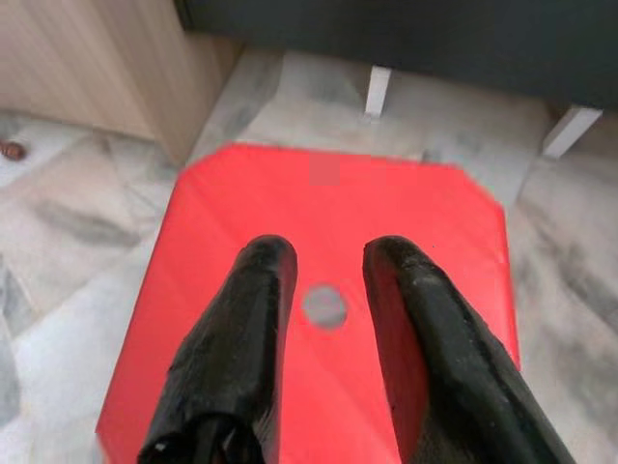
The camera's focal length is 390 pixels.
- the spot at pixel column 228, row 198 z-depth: 311 mm.
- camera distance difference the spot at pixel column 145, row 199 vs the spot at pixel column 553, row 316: 112 mm.
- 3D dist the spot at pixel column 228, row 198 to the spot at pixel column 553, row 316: 689 mm.
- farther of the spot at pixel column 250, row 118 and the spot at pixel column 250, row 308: The spot at pixel column 250, row 118.
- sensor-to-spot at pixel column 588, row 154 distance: 881 mm.
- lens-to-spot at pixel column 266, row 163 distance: 324 mm.
